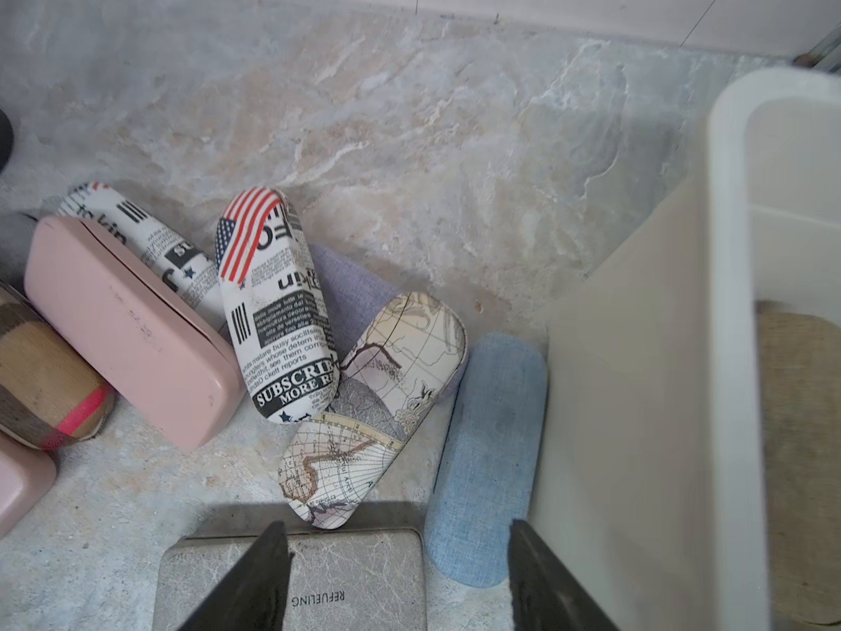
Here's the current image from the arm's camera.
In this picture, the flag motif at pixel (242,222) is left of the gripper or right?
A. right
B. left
B

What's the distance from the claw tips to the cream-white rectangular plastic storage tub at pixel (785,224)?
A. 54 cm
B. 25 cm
B

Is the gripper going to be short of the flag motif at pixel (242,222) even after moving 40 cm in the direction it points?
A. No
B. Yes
A

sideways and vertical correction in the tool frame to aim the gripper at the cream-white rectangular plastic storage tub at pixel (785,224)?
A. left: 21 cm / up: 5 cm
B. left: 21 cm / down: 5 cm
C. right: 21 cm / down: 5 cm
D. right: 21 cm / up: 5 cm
D

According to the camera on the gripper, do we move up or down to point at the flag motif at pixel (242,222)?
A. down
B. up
B

